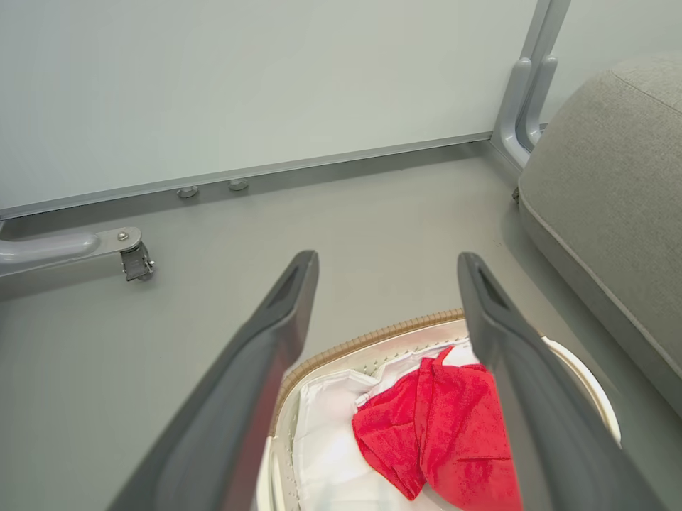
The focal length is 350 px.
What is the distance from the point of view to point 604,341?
0.490 m

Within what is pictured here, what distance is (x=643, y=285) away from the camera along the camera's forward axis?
1.199 feet

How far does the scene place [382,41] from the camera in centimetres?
53.7

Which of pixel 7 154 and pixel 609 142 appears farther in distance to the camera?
pixel 7 154

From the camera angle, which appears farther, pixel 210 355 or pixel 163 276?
pixel 163 276

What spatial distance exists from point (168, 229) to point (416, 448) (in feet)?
1.813

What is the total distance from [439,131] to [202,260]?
1.717ft

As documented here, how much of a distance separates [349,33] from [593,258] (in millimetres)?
484

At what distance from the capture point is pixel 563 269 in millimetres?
500

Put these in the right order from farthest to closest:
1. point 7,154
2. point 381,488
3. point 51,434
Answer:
1. point 7,154
2. point 51,434
3. point 381,488

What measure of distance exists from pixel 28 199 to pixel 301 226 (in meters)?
0.435

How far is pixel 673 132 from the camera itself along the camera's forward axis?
31.7 cm

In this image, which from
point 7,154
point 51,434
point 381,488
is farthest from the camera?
point 7,154

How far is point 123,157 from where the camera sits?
0.574 metres

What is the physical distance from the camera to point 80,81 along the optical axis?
47.8cm

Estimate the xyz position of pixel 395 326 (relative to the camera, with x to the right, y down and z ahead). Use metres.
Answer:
(0.057, 0.072, 0.353)

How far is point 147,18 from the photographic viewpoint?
17.49 inches

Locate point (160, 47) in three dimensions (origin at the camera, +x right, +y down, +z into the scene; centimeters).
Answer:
(-24.0, -28.0, 47.2)

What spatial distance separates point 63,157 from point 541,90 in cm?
88.1

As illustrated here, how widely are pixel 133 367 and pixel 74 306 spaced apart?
15.8 cm

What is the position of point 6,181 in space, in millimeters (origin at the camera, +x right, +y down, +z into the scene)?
(-506, -112, 551)

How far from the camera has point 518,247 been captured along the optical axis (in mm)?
614

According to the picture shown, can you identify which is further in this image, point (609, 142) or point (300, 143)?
point (300, 143)
